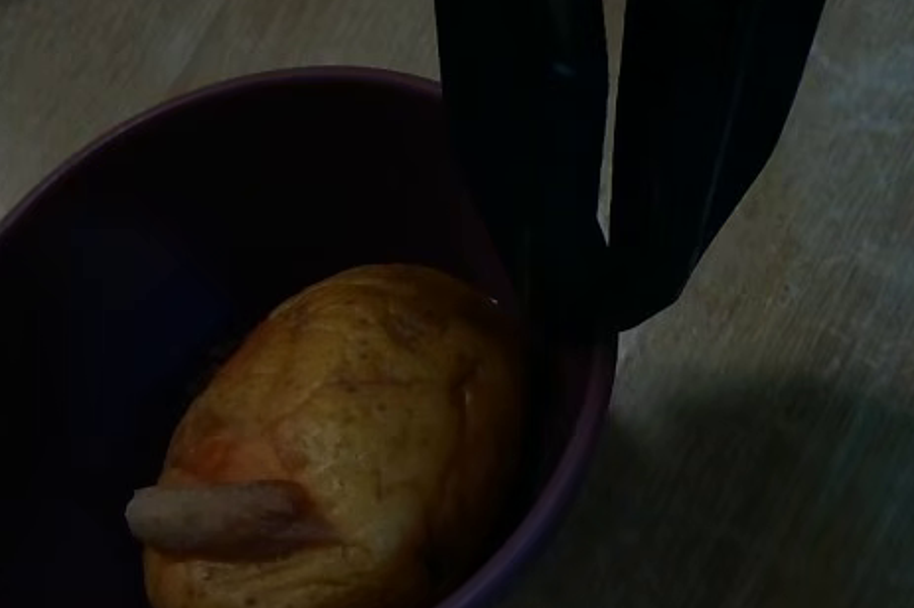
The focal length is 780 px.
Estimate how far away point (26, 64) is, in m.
0.22
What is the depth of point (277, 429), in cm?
11.1
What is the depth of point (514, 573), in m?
0.09
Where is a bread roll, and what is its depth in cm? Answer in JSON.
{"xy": [340, 464], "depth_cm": 10.9}
